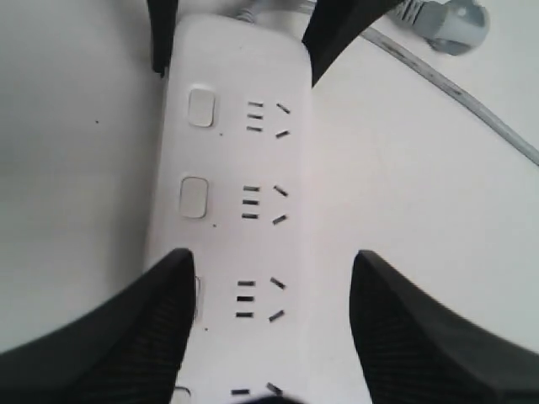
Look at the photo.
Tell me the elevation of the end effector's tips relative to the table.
roughly 8.6cm
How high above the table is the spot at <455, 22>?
roughly 2.8cm
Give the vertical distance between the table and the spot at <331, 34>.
roughly 4.4cm
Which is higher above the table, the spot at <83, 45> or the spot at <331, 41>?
the spot at <331, 41>
